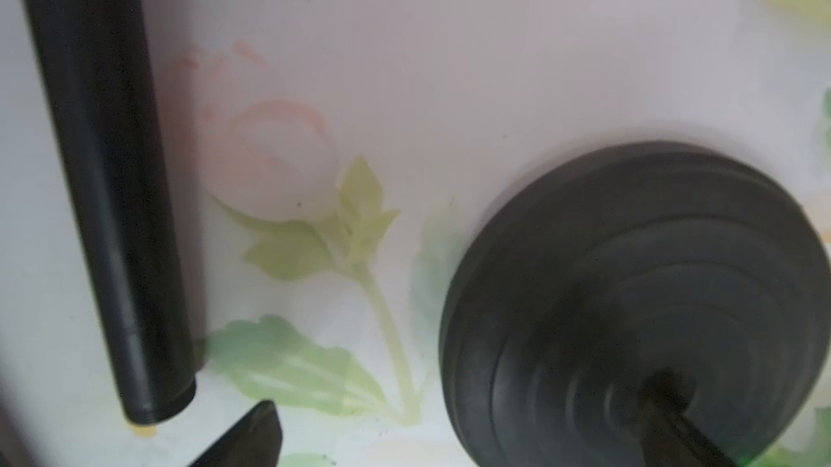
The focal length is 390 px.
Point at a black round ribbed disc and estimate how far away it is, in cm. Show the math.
Pixel: (635, 282)
Opposite edges: (449, 417), (815, 231)
Size in the image = sqrt((815 - 449)^2 + (417 - 231)^2) = 411 px
Physical size ≈ 11.1 cm
Depth = focal length * physical size / size in the image = 390 * 11.1 / 411 = 10.5 cm
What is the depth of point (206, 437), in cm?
11.3
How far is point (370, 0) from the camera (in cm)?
8.2
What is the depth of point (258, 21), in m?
0.081
